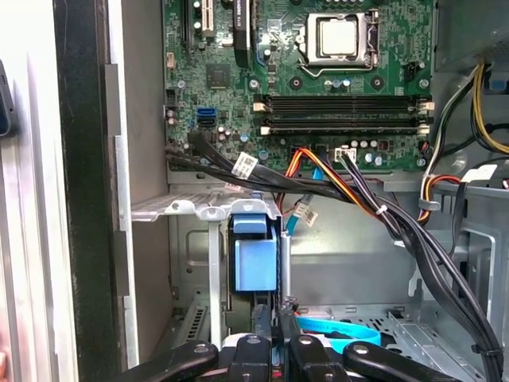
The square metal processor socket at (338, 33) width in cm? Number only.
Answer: 3.3
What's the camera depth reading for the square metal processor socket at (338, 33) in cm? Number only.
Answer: 28.1
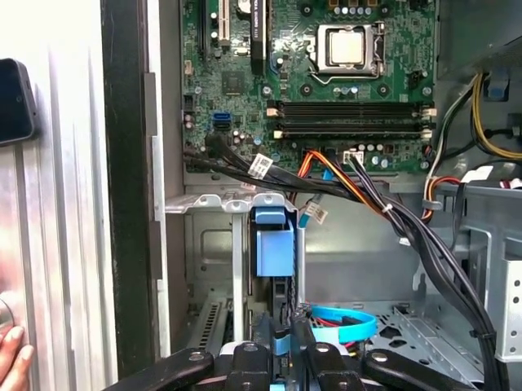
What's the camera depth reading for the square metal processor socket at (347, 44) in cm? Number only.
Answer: 30.7
